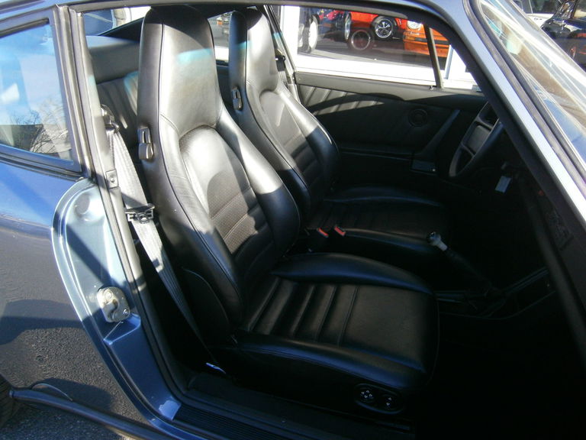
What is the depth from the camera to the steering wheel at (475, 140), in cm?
176.9
